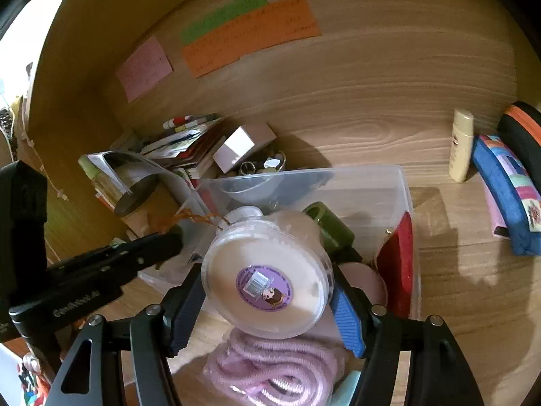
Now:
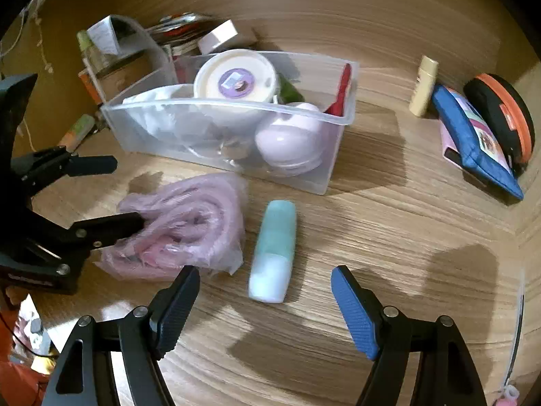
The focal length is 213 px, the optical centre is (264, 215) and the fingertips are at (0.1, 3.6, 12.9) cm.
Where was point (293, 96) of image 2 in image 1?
[344, 239]
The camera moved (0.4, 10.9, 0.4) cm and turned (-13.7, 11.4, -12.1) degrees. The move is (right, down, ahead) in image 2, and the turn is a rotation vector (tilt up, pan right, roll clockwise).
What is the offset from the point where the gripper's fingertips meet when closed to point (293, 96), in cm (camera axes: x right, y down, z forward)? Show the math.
Same point in image 1: (344, 239)
Lens distortion: too large to triangulate
Depth: about 19.5 cm
Right of the camera: about 3.1 cm
Down from the camera: about -12.4 cm
From the fingertips = (right, down, depth) - fingertips = (3.1, -12.4, 19.5) - (0.1, 3.6, 12.9) = (3.0, -16.0, 6.6) cm
Between the fingers? no
